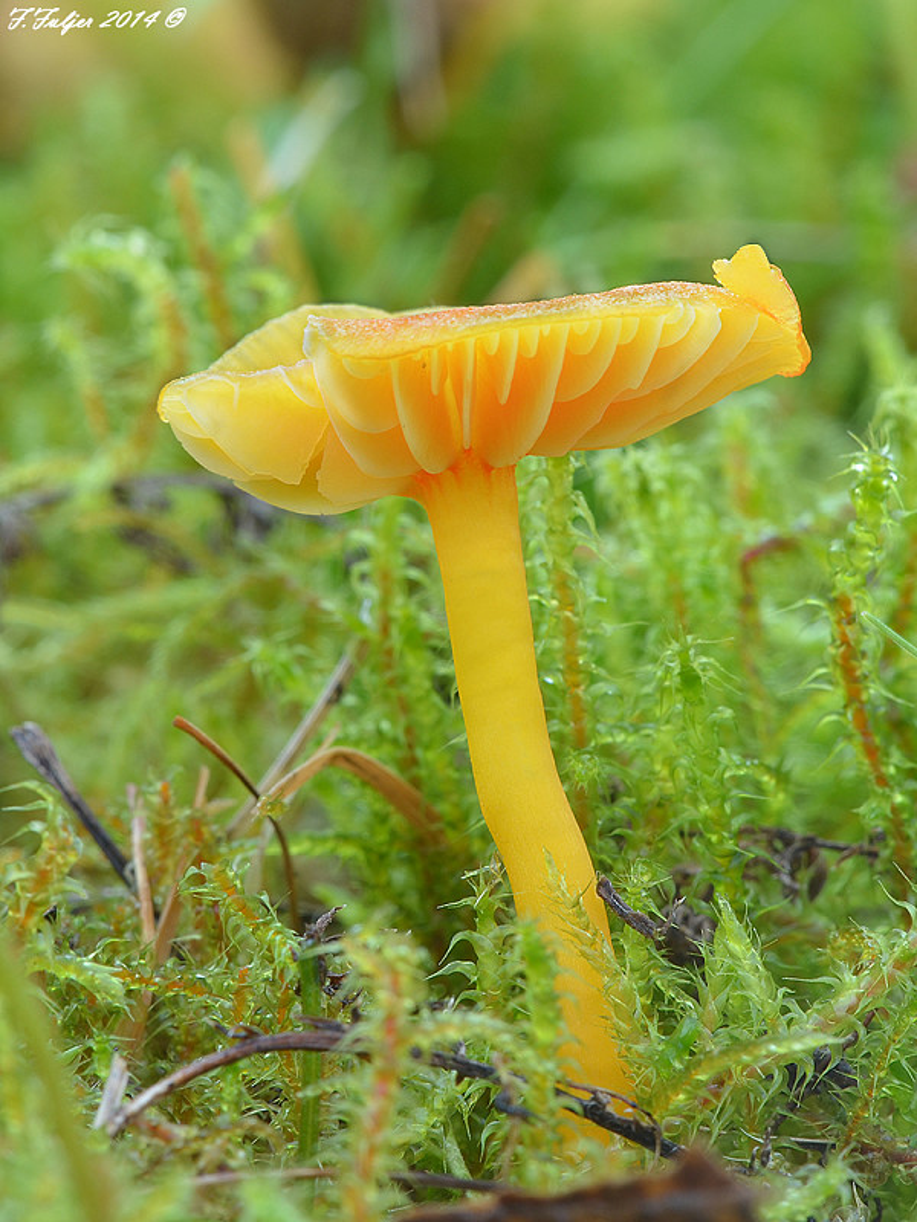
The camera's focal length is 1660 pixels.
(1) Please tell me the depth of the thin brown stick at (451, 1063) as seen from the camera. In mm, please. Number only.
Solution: 95
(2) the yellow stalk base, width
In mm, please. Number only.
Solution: 5
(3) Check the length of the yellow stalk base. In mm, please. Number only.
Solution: 40
